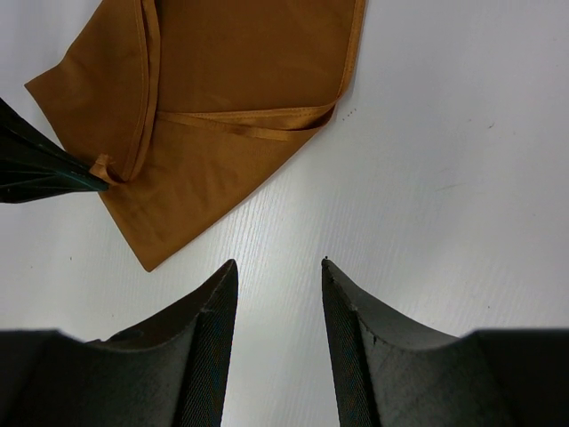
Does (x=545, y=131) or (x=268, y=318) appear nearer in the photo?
(x=545, y=131)

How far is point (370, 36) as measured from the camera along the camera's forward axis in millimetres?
281

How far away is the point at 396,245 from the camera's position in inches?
11.48

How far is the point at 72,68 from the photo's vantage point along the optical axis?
369mm

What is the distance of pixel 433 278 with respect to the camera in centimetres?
28.5

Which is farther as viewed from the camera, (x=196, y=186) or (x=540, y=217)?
(x=196, y=186)

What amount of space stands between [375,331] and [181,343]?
4.0 centimetres

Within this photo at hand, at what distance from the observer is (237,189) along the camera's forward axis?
0.33 meters

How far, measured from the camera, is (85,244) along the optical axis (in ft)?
1.29

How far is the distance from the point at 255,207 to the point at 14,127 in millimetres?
198

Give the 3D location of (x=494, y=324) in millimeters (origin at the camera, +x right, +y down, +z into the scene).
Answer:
(169, 88, 275)

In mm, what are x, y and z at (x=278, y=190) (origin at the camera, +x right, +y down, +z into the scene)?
(-4, -21, 317)

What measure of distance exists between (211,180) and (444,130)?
8.19 inches

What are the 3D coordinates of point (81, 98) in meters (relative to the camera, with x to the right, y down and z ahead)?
(-0.216, -0.124, 0.368)

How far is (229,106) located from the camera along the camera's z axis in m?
0.32

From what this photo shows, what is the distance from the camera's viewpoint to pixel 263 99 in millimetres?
311

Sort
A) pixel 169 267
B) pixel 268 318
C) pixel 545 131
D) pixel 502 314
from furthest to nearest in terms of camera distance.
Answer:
pixel 169 267
pixel 268 318
pixel 502 314
pixel 545 131

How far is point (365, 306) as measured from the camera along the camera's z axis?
90 mm

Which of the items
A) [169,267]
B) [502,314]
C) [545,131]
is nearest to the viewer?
[545,131]

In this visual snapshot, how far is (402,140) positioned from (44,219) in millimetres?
405

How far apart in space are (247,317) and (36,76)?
0.35 m

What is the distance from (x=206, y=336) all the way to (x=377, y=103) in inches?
9.85

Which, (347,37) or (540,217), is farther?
(347,37)
